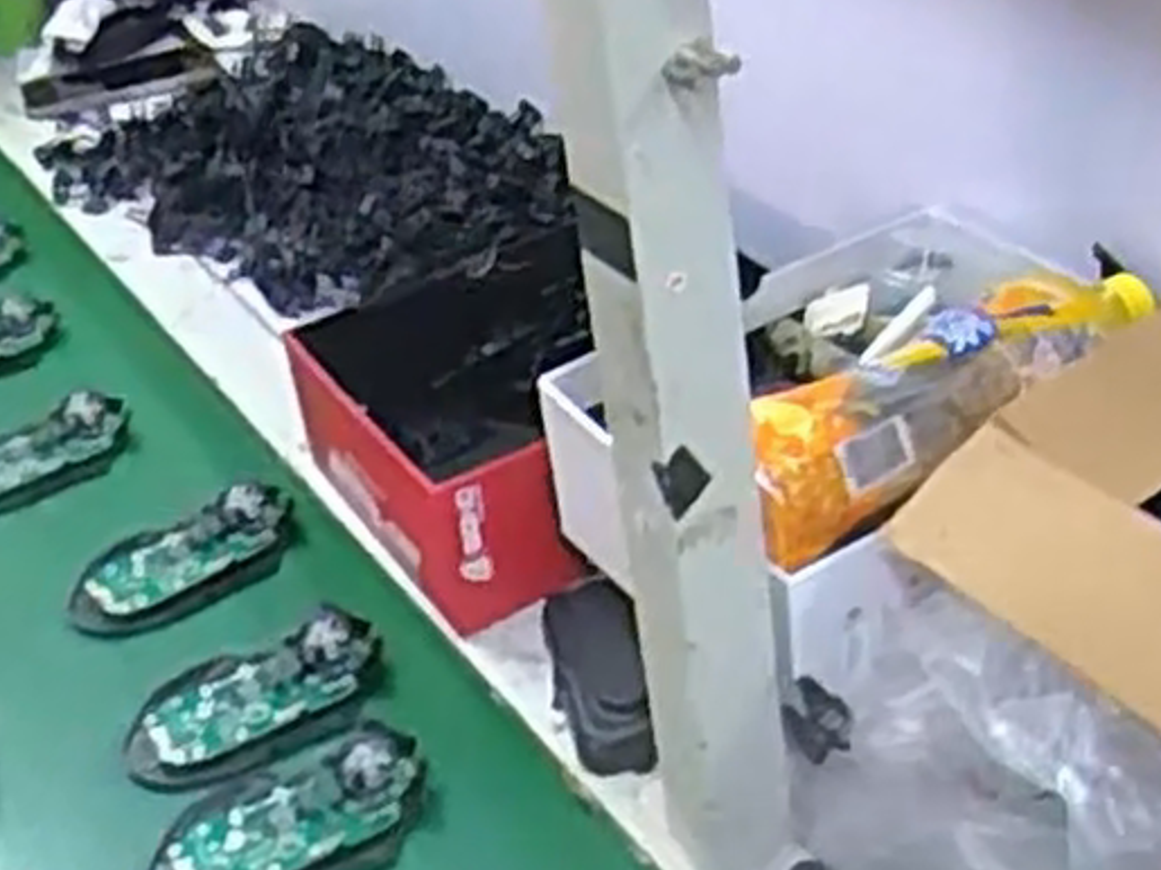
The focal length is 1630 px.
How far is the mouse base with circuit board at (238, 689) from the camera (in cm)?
75.0
